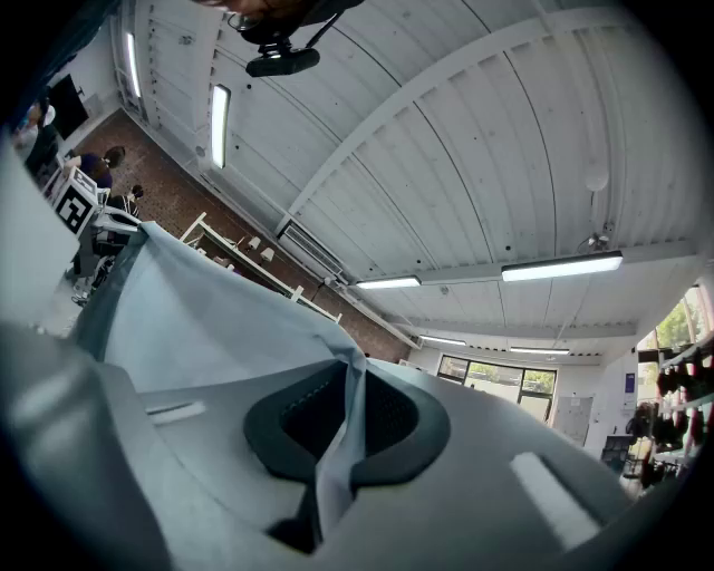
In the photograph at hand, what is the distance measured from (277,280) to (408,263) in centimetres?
209.0

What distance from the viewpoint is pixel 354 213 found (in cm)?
207.0

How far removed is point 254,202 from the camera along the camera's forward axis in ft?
8.997

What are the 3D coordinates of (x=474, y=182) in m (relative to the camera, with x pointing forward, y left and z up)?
(1.120, -0.974, 0.804)

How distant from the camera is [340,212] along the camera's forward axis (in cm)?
216.5

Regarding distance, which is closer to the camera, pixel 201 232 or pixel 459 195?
pixel 459 195

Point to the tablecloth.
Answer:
[189,317]

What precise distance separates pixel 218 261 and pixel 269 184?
4.564ft

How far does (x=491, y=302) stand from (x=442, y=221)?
67.49 inches

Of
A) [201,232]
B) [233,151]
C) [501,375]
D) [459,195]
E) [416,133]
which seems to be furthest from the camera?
[501,375]

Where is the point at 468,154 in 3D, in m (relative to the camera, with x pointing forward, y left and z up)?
(0.970, -0.841, 0.948)

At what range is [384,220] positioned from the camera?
6.430 feet

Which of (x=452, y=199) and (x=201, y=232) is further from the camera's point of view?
(x=201, y=232)

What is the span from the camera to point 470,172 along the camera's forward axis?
42.27 inches

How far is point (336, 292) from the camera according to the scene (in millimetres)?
3963

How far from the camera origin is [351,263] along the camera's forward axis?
322.5 cm

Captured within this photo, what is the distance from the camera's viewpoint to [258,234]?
299.8cm

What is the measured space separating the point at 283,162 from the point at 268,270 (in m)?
2.041
